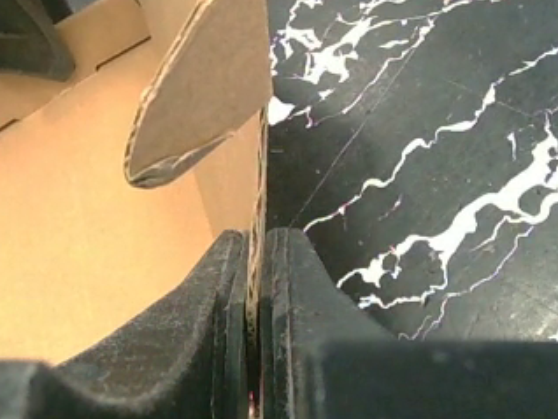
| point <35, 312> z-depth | 29.7 centimeters. |
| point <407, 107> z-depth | 28.2 centimeters. |
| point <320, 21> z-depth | 31.2 centimeters. |
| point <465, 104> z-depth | 27.4 centimeters. |
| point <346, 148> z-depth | 28.6 centimeters. |
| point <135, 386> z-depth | 7.0 centimeters. |
